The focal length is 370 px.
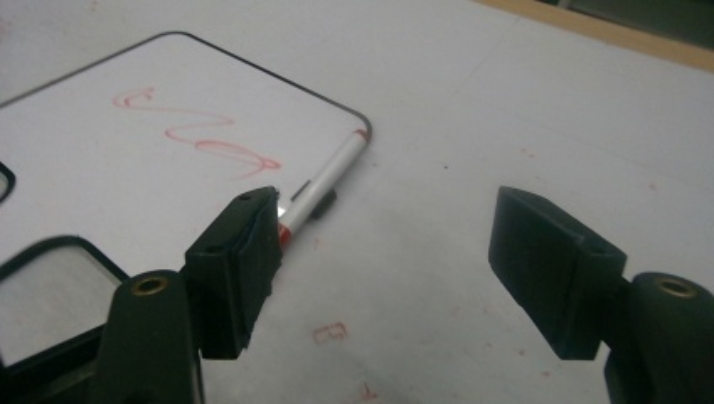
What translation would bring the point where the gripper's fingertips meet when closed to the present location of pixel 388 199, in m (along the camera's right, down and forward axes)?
(0.009, -0.008, 0.090)

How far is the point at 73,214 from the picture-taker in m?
0.18

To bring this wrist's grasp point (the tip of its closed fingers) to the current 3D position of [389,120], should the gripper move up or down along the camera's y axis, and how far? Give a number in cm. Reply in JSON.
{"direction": "up", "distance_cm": 6.1}

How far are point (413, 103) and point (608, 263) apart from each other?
0.670ft

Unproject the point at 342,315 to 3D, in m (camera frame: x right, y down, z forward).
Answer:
(-0.006, 0.050, 0.161)

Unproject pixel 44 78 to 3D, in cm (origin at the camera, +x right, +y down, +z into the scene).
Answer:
(-22.2, -8.8, 25.9)

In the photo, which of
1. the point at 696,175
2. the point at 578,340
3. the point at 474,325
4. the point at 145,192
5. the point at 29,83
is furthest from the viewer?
the point at 29,83

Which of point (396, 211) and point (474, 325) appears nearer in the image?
point (474, 325)

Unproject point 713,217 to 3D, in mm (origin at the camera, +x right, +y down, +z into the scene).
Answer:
(201, 9, 205)

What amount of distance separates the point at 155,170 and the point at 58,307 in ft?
0.26

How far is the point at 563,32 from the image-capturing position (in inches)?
12.96

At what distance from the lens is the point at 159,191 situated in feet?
0.64

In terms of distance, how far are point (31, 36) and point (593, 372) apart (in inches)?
17.10

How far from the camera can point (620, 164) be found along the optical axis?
8.97 inches

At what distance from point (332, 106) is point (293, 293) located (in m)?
0.13

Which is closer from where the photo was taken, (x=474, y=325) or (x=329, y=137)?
(x=474, y=325)

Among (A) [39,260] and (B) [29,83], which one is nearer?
(A) [39,260]

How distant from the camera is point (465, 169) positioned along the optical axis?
21.9cm

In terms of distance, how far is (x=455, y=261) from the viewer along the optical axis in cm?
18.0

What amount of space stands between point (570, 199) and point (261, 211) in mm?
189

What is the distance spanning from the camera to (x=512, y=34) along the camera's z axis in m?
0.32

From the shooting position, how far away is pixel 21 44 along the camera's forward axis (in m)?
0.28

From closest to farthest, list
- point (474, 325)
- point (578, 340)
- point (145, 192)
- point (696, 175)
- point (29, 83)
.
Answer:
point (578, 340), point (474, 325), point (145, 192), point (696, 175), point (29, 83)

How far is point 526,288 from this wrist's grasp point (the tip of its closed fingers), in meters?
0.04

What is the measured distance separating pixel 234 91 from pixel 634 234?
25.8 cm

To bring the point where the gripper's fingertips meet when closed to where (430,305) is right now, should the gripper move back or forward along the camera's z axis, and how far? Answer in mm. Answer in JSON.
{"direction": "forward", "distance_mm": 53}

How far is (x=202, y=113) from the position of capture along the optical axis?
0.776ft
